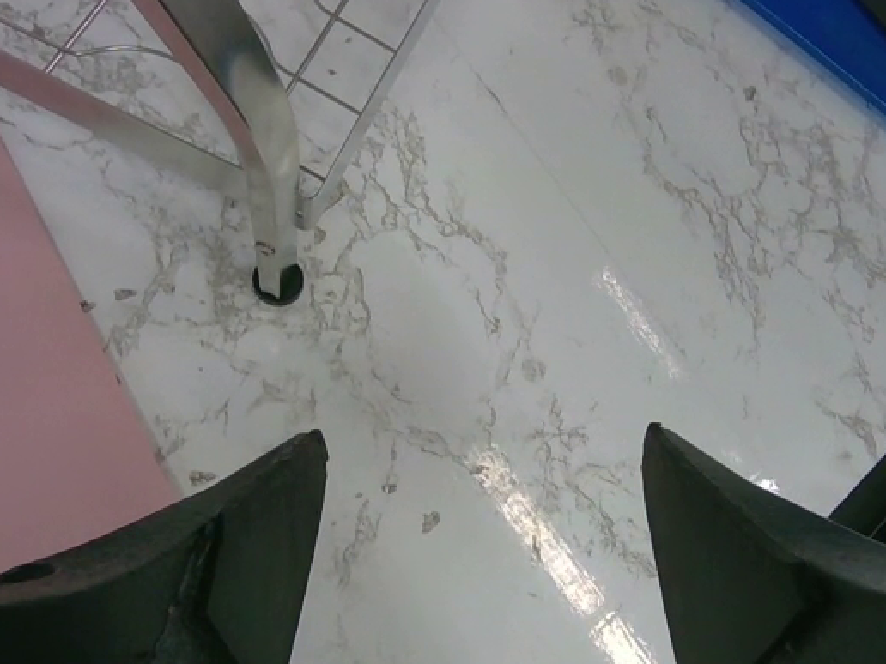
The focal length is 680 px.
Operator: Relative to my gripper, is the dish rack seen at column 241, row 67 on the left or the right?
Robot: left
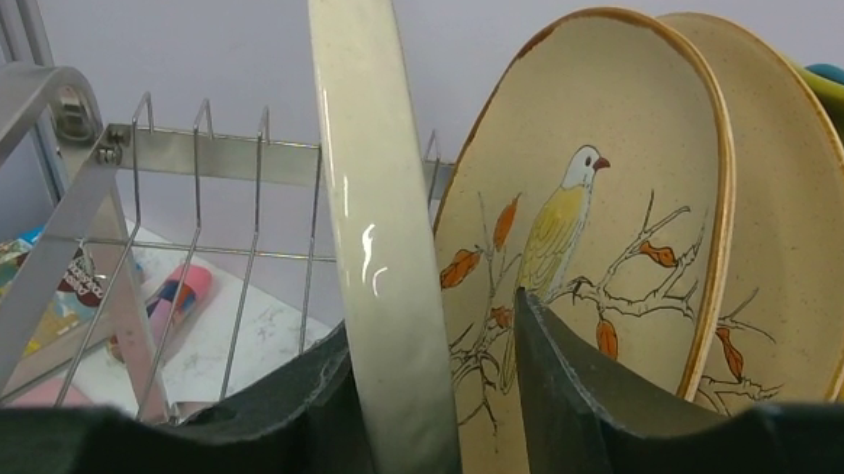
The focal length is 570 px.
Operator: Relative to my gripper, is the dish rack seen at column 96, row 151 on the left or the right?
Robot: left
